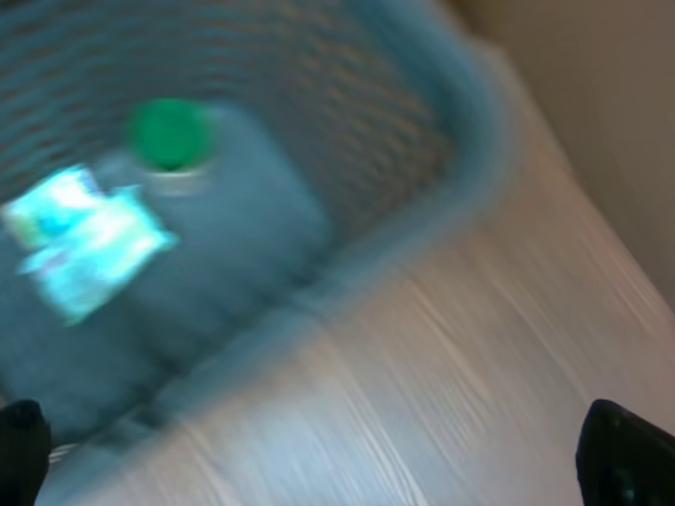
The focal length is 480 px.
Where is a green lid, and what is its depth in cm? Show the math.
Pixel: (169, 126)
Endpoints: (129, 134), (210, 134)
Size in the image = 210 - 129 = 81 px
Real size ≈ 7.3 cm
Distance from the camera = focal length × real size / size in the image = 480 × 7.3 / 81 = 43.3 cm
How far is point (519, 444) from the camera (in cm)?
50.5
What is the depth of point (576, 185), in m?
0.593
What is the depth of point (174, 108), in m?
0.433
